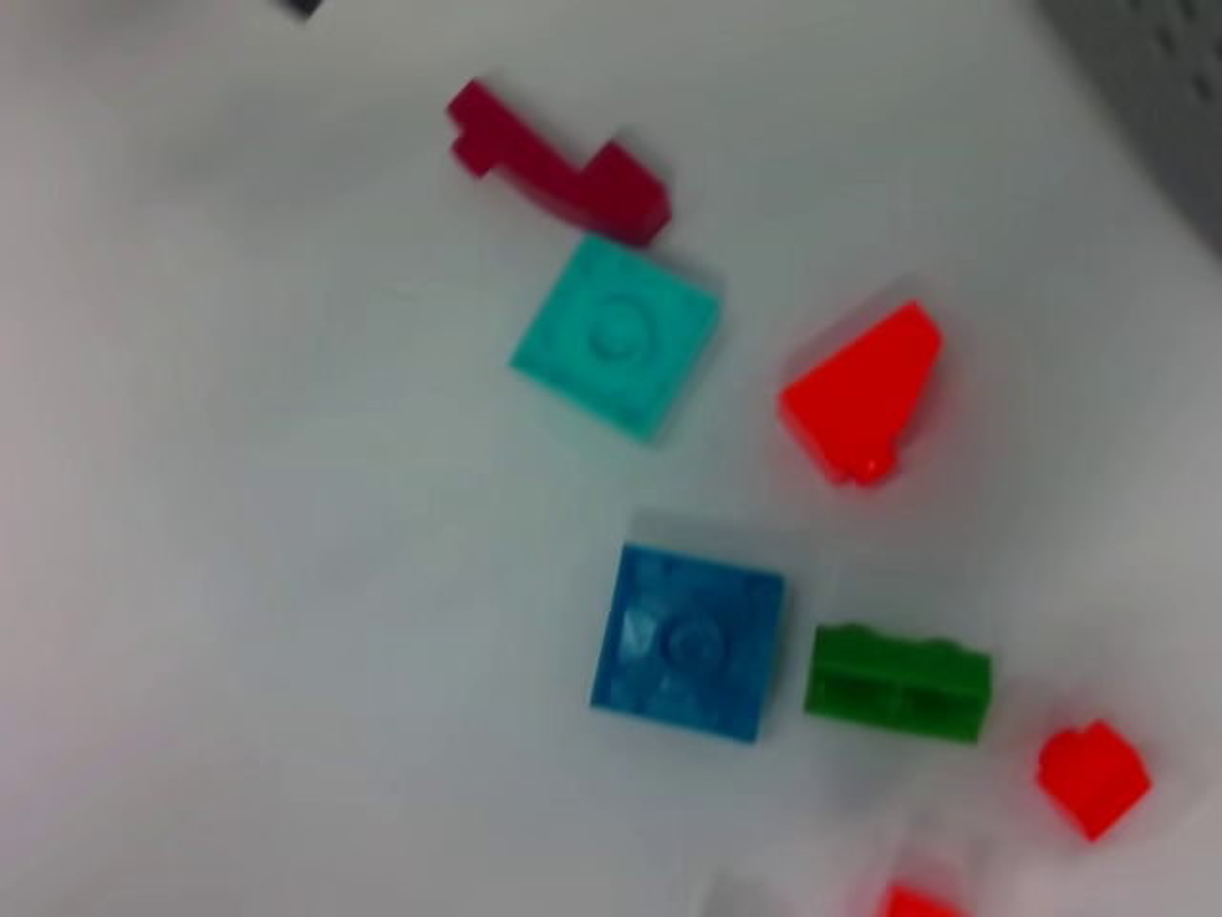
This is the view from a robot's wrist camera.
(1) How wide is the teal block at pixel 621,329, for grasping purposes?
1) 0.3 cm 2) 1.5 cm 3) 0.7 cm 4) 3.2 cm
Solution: 4
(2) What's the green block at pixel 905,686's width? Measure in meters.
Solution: 0.016 m
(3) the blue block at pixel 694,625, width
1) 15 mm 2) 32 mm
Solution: 2
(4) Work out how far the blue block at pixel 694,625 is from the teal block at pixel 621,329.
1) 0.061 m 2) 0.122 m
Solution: 1
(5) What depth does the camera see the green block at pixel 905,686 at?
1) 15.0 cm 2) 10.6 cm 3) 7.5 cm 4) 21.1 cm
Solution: 4
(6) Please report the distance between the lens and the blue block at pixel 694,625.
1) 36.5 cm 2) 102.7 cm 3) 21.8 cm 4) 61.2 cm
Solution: 3
